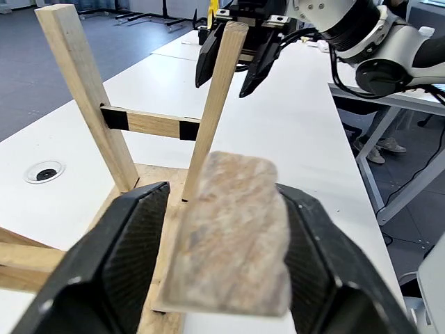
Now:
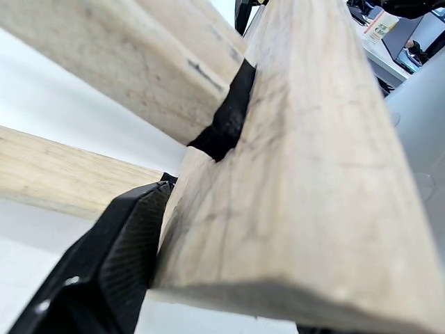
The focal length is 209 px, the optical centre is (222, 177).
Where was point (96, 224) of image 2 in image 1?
on the gripper
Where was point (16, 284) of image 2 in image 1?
out of view
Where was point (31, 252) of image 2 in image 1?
out of view
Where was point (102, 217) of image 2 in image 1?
on the gripper
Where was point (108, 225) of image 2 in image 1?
on the gripper
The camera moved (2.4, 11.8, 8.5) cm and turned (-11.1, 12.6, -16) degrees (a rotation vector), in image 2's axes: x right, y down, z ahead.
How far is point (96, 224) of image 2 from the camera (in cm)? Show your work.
In image 1: it moves with the camera, so can't triangulate
Estimated depth ≈ 6.1 cm
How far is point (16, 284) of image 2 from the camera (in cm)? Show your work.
In image 1: out of view, so can't triangulate
Estimated depth ≈ 10.8 cm
